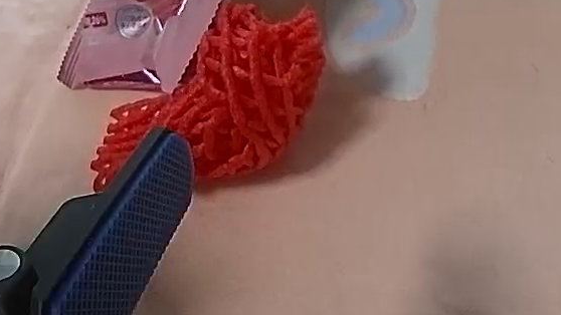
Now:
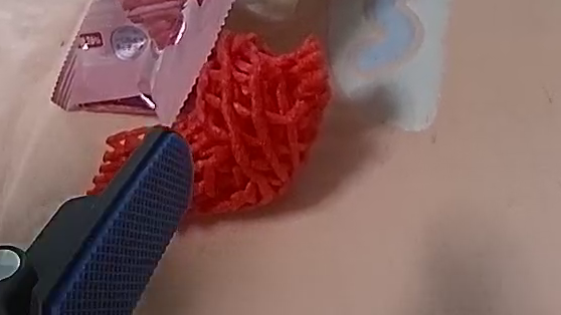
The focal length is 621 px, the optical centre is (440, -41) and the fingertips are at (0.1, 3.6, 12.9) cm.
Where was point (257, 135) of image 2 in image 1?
[254, 97]
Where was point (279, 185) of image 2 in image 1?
[276, 146]
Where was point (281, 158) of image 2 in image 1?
[277, 119]
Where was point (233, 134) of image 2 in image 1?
[232, 96]
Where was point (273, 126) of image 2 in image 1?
[270, 88]
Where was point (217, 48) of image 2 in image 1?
[217, 17]
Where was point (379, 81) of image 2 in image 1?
[373, 54]
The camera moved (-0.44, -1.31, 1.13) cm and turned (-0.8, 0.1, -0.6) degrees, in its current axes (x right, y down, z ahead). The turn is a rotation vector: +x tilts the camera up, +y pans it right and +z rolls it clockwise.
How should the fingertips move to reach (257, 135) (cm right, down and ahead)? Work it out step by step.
Match in image 1: (254, 97)
Lens distortion: too large to triangulate
Estimated depth ≈ 18.5 cm
Right of the camera ≈ -5.8 cm
Down from the camera ≈ 5.6 cm
From the fingertips = (right, down, depth) - fingertips = (-5.8, 5.6, 18.5) - (0.1, 3.6, 12.9) = (-5.9, 2.0, 5.6) cm
Between the fingers? no
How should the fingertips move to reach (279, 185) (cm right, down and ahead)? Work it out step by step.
Match in image 1: (276, 146)
Lens distortion: too large to triangulate
Estimated depth ≈ 19.4 cm
Right of the camera ≈ -5.4 cm
Down from the camera ≈ 7.6 cm
From the fingertips = (right, down, depth) - fingertips = (-5.4, 7.6, 19.4) - (0.1, 3.6, 12.9) = (-5.5, 4.0, 6.5) cm
Between the fingers? no
